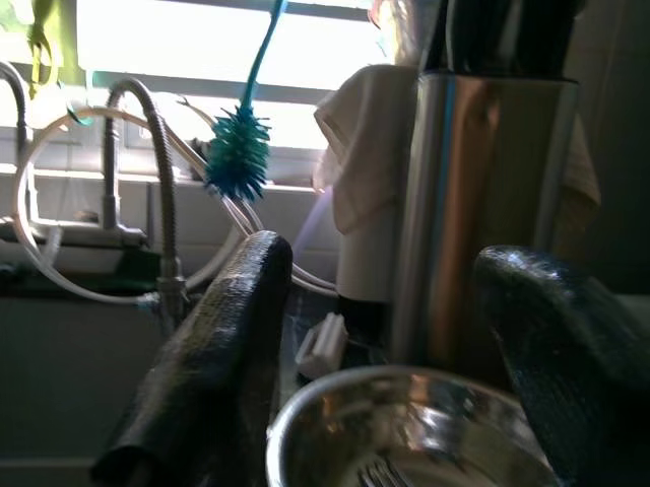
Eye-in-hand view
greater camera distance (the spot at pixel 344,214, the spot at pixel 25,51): The spot at pixel 25,51.
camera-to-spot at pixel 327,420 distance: 21.9 cm.
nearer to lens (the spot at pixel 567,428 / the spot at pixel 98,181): The spot at pixel 567,428.
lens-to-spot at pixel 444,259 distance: 30.7 cm.
